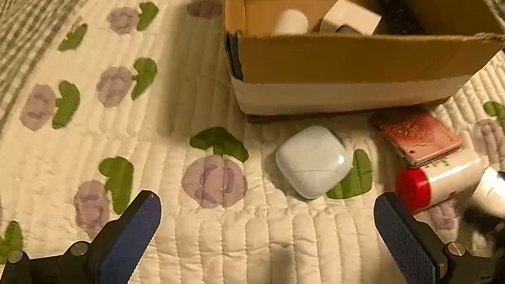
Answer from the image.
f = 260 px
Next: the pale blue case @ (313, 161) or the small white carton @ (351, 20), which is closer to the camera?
pale blue case
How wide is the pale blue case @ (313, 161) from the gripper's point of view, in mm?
50
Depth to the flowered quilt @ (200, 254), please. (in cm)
15.4
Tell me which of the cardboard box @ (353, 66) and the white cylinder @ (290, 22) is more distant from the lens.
white cylinder
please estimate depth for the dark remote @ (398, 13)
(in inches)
10.4
